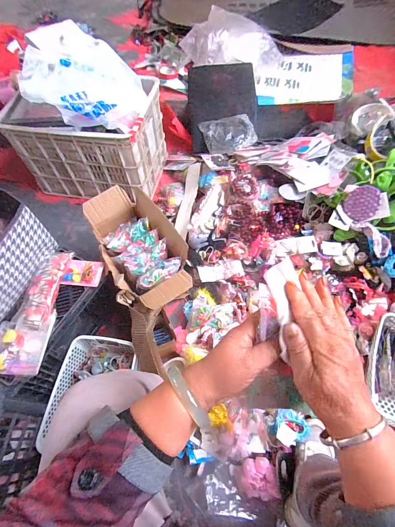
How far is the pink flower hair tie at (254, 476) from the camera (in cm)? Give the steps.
Edge pixels: (235, 480), (277, 480)
Real size ≈ 10.2 cm
Apparent size = 277 - 235 = 42 px
Focal length ≈ 280 px
Depth = focal length × real size / apparent size = 280 × 10.2 / 42 = 68.0 cm
